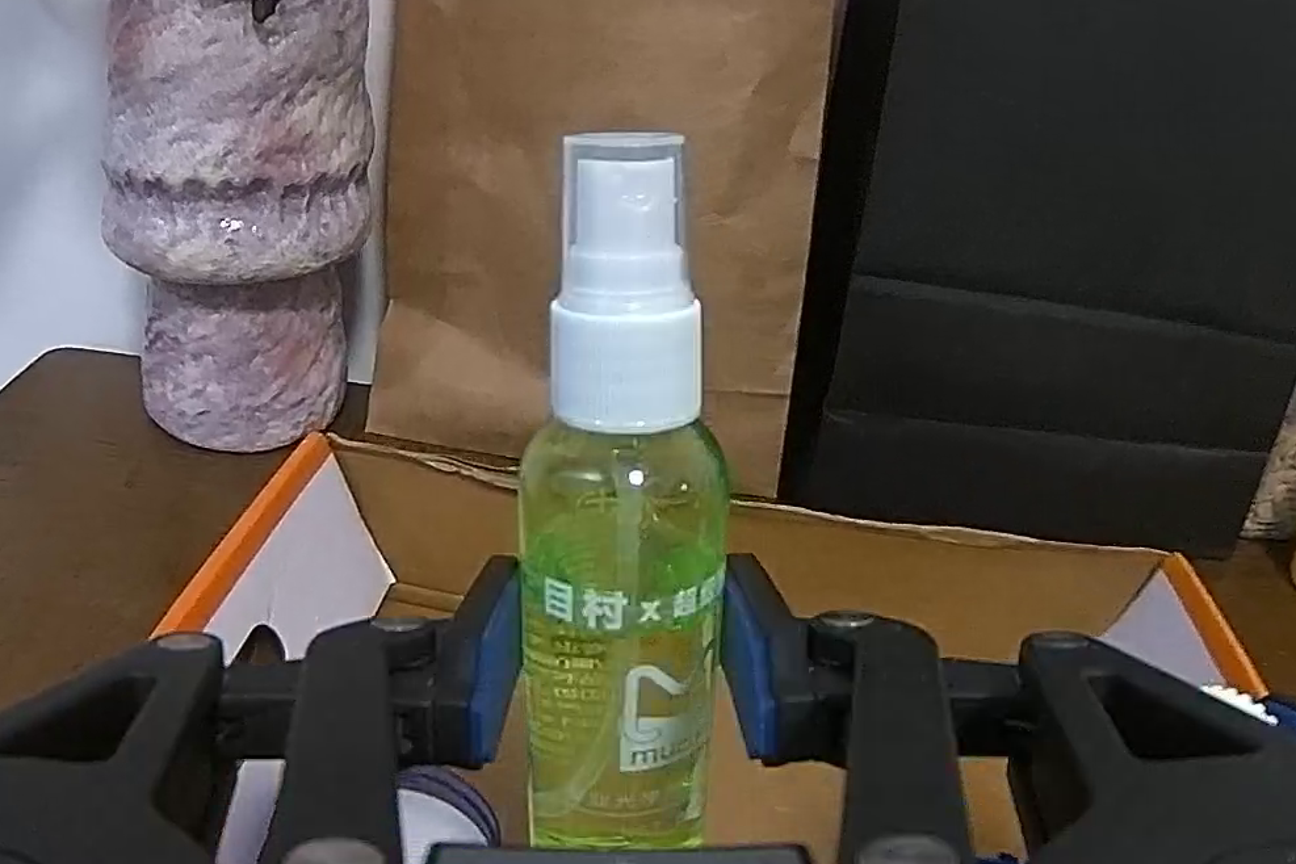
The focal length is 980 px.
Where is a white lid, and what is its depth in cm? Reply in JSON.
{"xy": [626, 317], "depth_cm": 12.9}
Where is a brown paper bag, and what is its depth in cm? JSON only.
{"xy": [546, 20], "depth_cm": 42.9}
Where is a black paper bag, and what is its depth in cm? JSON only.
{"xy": [1101, 91], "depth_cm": 37.6}
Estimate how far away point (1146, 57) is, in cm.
36.9
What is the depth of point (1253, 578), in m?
0.436
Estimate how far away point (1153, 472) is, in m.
0.437
